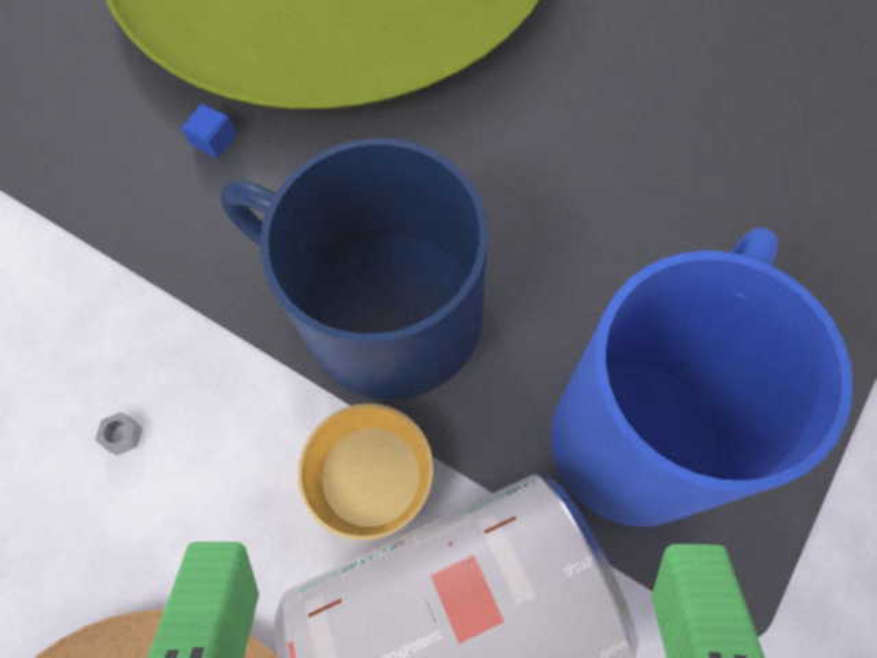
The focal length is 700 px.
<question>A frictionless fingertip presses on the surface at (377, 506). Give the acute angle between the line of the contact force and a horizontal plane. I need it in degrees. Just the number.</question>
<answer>90</answer>
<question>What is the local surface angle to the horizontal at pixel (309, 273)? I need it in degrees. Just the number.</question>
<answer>90</answer>
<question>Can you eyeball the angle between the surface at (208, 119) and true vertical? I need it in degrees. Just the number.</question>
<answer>89</answer>
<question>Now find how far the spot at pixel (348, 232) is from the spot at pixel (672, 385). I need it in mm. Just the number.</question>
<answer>165</answer>
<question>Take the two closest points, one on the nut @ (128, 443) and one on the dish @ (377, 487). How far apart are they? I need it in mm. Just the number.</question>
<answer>81</answer>
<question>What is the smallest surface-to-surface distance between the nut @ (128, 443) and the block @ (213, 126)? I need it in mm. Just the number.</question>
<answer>140</answer>
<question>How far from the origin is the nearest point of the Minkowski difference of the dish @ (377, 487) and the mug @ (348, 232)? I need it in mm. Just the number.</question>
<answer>7</answer>
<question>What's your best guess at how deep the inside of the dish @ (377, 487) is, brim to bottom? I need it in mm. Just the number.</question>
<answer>18</answer>
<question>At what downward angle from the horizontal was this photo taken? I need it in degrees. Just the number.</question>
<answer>70</answer>
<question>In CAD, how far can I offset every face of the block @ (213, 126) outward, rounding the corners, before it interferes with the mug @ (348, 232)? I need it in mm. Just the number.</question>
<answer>61</answer>
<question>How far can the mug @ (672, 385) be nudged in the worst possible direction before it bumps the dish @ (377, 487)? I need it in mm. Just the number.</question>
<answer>53</answer>
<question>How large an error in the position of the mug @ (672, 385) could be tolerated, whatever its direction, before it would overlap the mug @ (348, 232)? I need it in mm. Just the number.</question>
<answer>46</answer>
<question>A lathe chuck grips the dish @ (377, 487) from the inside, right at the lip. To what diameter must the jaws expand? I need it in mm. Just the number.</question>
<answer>53</answer>
